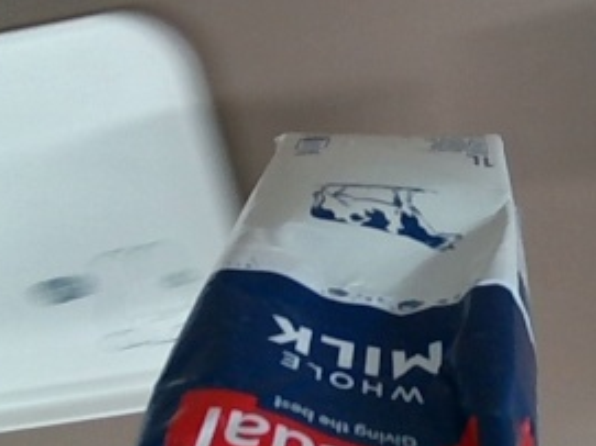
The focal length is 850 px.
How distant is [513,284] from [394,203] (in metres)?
0.052

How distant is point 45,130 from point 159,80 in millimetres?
64

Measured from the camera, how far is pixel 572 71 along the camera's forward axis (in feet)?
1.280

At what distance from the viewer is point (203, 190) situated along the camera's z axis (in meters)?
0.432

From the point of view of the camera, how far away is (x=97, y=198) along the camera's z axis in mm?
440

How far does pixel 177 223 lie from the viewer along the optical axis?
1.456ft

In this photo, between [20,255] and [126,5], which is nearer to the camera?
[126,5]

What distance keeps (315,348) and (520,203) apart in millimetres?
278

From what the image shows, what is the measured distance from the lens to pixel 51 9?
0.402m

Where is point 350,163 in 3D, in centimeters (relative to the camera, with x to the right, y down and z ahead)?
(1.7, -1.8, 26.1)

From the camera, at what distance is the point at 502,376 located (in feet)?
0.537

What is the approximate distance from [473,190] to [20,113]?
258 millimetres

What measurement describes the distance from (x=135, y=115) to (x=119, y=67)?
2.4cm

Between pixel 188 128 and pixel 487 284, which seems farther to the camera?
pixel 188 128

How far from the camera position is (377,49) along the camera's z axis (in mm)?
395

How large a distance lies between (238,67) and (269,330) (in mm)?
249

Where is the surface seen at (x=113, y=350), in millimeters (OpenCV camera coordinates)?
(-102, 71, 490)

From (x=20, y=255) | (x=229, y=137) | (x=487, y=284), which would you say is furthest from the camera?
(x=20, y=255)

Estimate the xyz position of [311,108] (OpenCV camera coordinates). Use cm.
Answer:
(0.7, -5.5, 41.2)

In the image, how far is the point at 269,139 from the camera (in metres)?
0.422

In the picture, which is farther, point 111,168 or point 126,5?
point 111,168

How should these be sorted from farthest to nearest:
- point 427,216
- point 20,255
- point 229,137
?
point 20,255, point 229,137, point 427,216

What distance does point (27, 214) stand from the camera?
1.473ft
